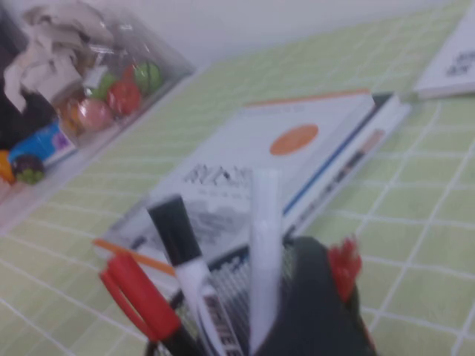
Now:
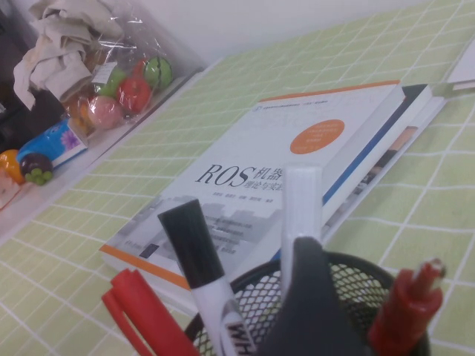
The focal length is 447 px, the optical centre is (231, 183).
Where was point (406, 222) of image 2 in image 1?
[370, 216]
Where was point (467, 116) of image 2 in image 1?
[428, 121]
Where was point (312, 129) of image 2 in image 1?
[289, 132]
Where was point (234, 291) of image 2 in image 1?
[211, 270]
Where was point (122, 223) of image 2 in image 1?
[113, 219]
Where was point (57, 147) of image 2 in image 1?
[48, 148]
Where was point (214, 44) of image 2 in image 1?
[203, 49]
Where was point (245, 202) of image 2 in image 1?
[227, 199]
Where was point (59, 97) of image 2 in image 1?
[49, 100]
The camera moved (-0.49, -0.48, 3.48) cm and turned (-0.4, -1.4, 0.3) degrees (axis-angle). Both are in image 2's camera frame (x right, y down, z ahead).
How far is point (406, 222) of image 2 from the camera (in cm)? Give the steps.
Match in image 1: (370, 216)
Lens distortion: small
Corrected for the turn = (370, 216) rotated by (0.4, 1.4, -0.3) degrees = (382, 212)
Parallax in x = 382 - 406 = -24 px
Pixels from centre = 382 - 231 = 151 px
Depth = (focal length × move right - pixels from centre × move ahead) / parallax = (447 × (-0.49) - 151 × 3.48) / (-24) = (-219.03 - 525.48) / (-24) = -744.51 / (-24) = 31.0 cm
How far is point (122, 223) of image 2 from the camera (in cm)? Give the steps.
Match in image 1: (113, 219)
Lens distortion: small
Corrected for the turn = (113, 219) rotated by (0.4, 1.4, -0.3) degrees = (125, 216)
Parallax in y = 216 - 223 = -7 px, too small to triangulate
Depth ≈ 54.9 cm
